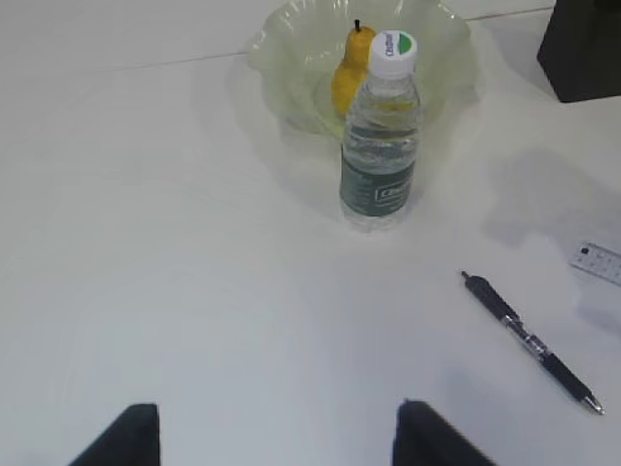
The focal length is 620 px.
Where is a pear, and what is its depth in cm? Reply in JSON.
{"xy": [352, 69], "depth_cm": 58.1}
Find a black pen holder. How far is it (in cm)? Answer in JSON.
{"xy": [603, 50], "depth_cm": 56.5}
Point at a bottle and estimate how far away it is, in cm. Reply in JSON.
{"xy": [380, 125], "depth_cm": 45.4}
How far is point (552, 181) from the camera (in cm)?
57.0
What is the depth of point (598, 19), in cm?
53.8
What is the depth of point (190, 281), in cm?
54.4
